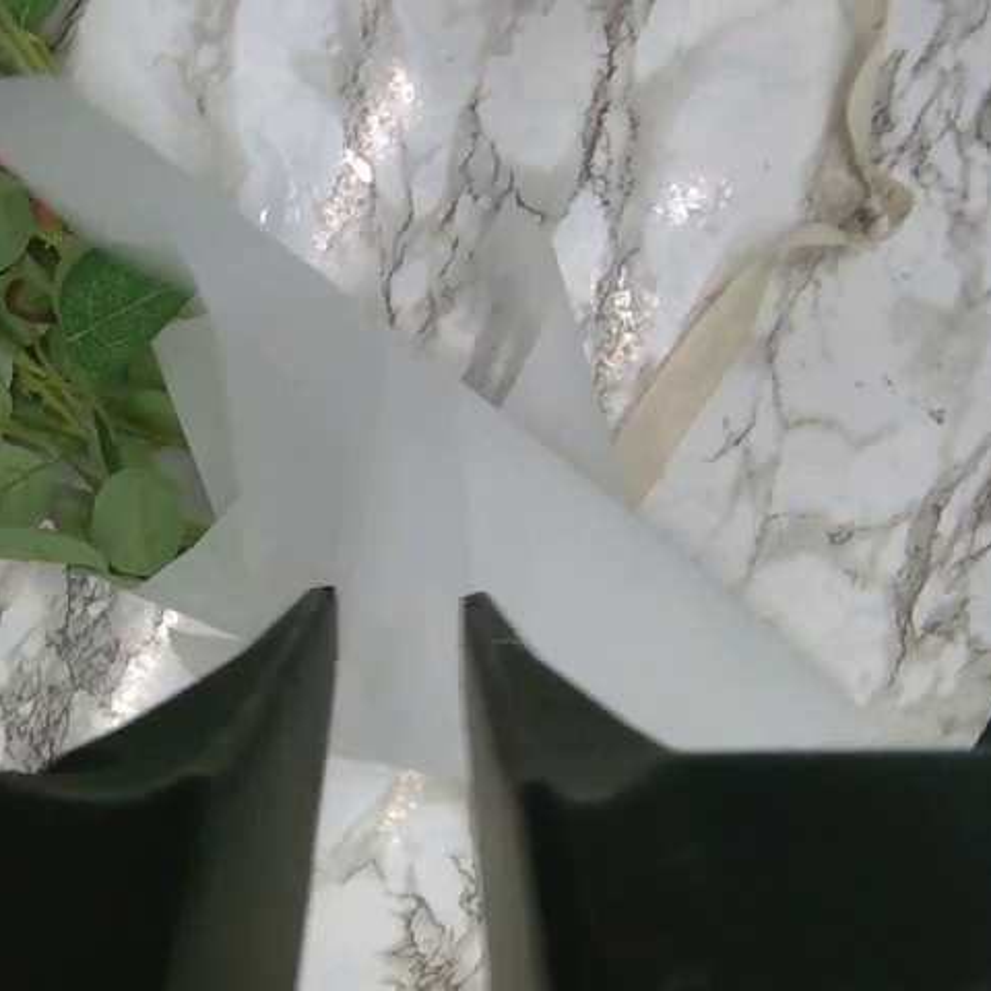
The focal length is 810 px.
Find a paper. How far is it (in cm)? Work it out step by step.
Location: (376, 480)
Opposite edges: (221, 627), (439, 366)
Apparent span = √((439 - 221)² + (627 - 366)²) = 340 px
Physical span ≈ 13.2 cm
Distance = focal length × physical span / apparent span = 810 × 13.2 / 340 = 31.4 cm
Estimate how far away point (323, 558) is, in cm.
31.2
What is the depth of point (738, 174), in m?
0.33
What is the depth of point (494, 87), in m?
0.31
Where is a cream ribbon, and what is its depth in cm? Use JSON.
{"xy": [657, 424], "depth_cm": 33.8}
